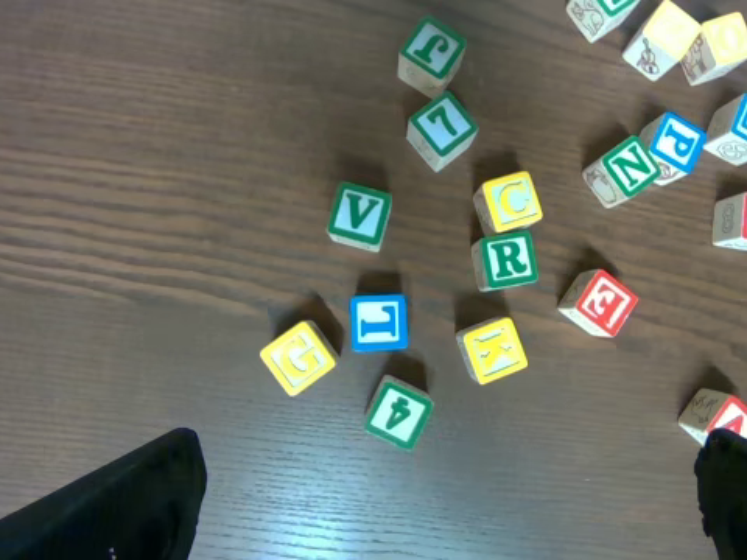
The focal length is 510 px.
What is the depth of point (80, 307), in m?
0.286
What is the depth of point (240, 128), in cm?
30.5
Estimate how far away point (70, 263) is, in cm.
28.7
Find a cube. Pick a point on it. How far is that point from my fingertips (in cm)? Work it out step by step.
Where the fingertips would meet: at (441, 459), depth ~ 9.5 cm
Cube: at (298, 355), depth ~ 27.1 cm
Forward = object depth - fingertip depth = 27.1 - 9.5 = 17.6 cm
Right of the fingertips ~ -7.8 cm
Down from the fingertips ~ 0.6 cm
Total distance = sqrt(forward**2 + right**2 + down**2) = sqrt(17.6**2 + (-7.8)**2 + 0.6**2) = 19.3 cm
